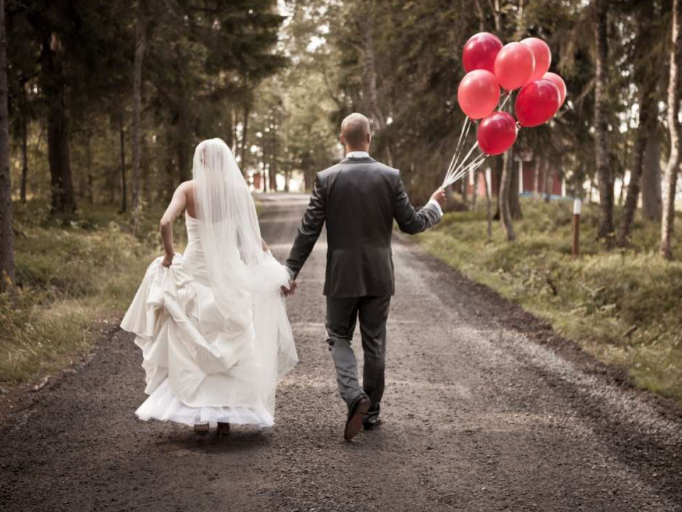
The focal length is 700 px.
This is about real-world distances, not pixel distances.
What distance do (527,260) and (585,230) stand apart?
5.79 meters

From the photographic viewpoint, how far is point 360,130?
5278mm

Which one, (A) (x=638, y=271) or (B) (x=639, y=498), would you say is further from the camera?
(A) (x=638, y=271)

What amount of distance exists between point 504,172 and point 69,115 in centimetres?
1179

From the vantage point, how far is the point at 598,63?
1481 cm

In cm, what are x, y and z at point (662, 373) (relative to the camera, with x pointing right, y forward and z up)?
(317, 688, -115)

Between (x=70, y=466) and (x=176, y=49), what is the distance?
18.5m

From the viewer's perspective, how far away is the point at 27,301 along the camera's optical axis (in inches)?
382

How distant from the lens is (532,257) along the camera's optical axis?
14.2m

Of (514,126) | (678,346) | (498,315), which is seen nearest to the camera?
(514,126)

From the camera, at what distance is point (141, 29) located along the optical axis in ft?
55.7

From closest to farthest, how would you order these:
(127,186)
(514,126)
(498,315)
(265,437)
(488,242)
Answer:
(265,437) < (514,126) < (498,315) < (488,242) < (127,186)

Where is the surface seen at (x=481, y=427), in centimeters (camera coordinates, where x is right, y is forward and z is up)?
(107, 534, -130)

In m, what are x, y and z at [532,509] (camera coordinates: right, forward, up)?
(1.08, 3.94, -1.43)

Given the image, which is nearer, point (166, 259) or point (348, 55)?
point (166, 259)

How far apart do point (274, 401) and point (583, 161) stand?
18428 millimetres

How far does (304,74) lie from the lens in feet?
127

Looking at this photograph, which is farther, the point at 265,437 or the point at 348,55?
the point at 348,55

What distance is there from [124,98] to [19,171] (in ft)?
38.4

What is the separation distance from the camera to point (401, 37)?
2196cm

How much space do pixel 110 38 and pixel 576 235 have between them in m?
11.7

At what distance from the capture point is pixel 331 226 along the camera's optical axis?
533 cm

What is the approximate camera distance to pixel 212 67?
2435 centimetres
